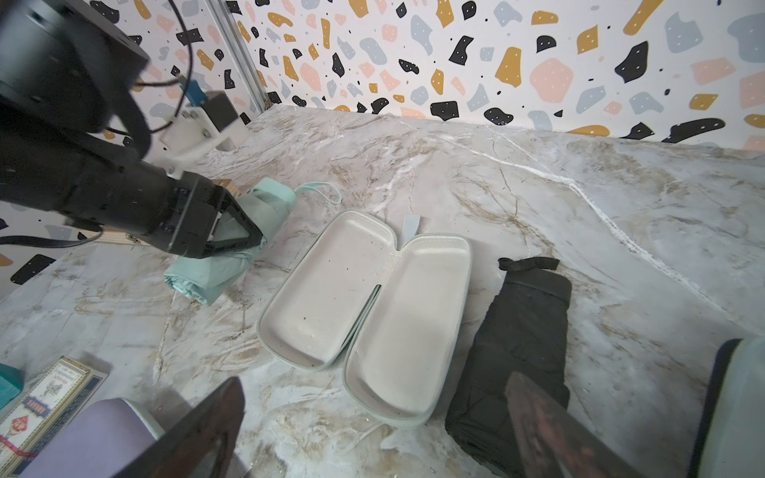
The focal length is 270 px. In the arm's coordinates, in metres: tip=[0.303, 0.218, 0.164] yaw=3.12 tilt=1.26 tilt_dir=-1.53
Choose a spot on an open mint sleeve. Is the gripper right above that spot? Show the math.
Open mint sleeve: at (323, 298)
Going straight down, the gripper lands at: (415, 461)
Error right in the image ~ -0.089 m
Error up in the image ~ 0.132 m
Image right, in the arm's axes = (cos(yaw), sin(yaw)) = (cos(3.12), sin(3.12)) = (-1.000, 0.022)
Image up, in the arm's axes = (-sin(yaw), cos(yaw)) = (-0.022, -1.000)
Move = error right * image right + error up * image up = -0.089 * (-1.000, 0.022) + 0.132 * (-0.022, -1.000) = (0.086, -0.134) m
Goal = tip + move = (0.303, 0.218) + (0.086, -0.134) = (0.389, 0.084) m
Length of the move = sqrt(0.086**2 + (-0.134)**2) = 0.159 m
Lined up (within 0.02 m)? 0.159 >= 0.02, so no
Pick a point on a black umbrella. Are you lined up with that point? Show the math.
Black umbrella: at (521, 339)
Going straight down, the gripper lands at: (415, 461)
Error right in the image ~ 0.091 m
Error up in the image ~ 0.064 m
Image right, in the arm's axes = (cos(yaw), sin(yaw)) = (cos(3.12), sin(3.12)) = (-1.000, 0.022)
Image up, in the arm's axes = (-sin(yaw), cos(yaw)) = (-0.022, -1.000)
Move = error right * image right + error up * image up = 0.091 * (-1.000, 0.022) + 0.064 * (-0.022, -1.000) = (-0.092, -0.062) m
Goal = tip + move = (0.303, 0.218) + (-0.092, -0.062) = (0.211, 0.156) m
Length of the move = sqrt((-0.092)**2 + (-0.062)**2) = 0.111 m
Lined up (within 0.02 m)? 0.111 >= 0.02, so no
